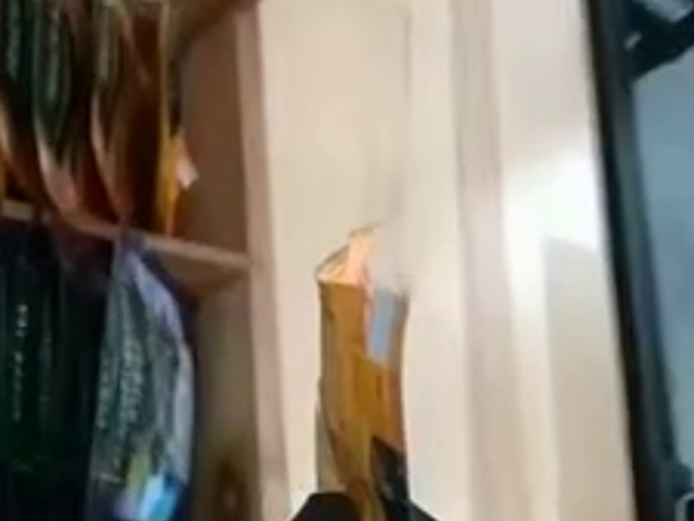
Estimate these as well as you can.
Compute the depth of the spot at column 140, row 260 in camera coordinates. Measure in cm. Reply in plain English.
The distance from the camera to the spot at column 140, row 260 is 22.3 cm.
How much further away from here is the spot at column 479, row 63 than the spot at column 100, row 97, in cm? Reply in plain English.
The extra depth of the spot at column 479, row 63 over the spot at column 100, row 97 is 20.6 cm.
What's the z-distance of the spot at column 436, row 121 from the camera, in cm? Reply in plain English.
Relative to the camera, the spot at column 436, row 121 sits at a depth of 39.8 cm.
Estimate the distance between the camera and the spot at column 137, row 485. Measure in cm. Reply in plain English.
The depth of the spot at column 137, row 485 is 20.5 cm.
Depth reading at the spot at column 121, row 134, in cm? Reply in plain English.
The camera's distance to the spot at column 121, row 134 comes out to 22.8 cm.
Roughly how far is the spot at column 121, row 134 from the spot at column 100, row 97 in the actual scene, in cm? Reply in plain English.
Straight-line distance, the spot at column 121, row 134 to the spot at column 100, row 97: 0.9 cm.
